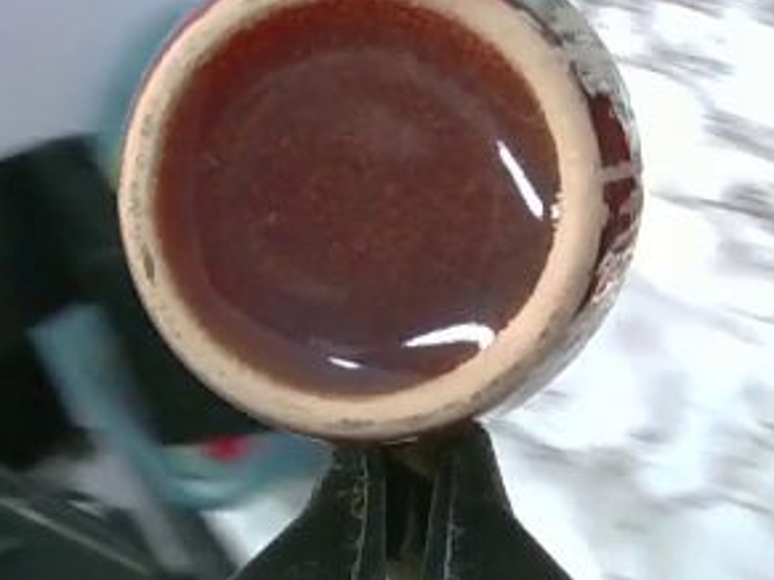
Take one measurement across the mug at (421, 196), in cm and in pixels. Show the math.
Real size ~ 5.4 cm
Edges: (128, 123), (631, 249)
Apparent size = sqrt((631 - 128)**2 + (249 - 123)**2) = 519 px
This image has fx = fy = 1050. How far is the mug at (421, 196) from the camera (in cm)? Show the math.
Depth = focal length * real size / apparent size = 1050 * 5.4 / 519 = 10.9 cm
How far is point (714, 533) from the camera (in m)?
0.40
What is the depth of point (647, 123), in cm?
48.5
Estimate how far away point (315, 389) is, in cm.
11.2
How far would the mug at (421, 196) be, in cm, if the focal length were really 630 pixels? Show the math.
Depth = focal length * real size / apparent size = 630 * 5.4 / 519 = 6.6 cm
